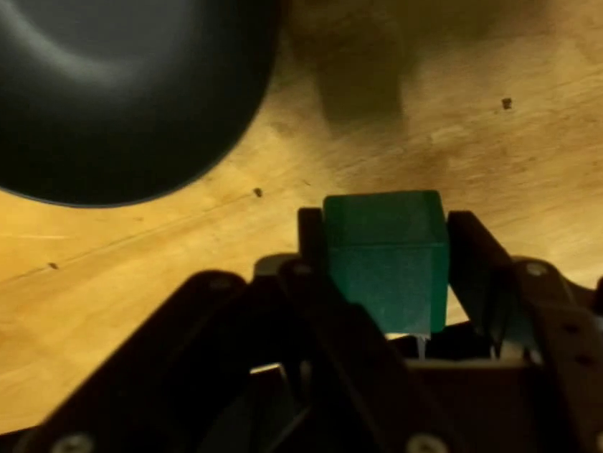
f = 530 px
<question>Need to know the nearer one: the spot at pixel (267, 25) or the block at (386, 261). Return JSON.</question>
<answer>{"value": "block at (386, 261)"}</answer>
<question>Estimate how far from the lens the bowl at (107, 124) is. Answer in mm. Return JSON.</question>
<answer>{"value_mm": 257}</answer>
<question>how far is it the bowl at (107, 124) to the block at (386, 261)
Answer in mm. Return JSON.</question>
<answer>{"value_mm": 169}</answer>
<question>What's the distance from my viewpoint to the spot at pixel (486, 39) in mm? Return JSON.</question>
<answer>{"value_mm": 241}</answer>
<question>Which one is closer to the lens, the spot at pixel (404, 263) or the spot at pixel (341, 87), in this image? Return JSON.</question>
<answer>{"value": "spot at pixel (404, 263)"}</answer>
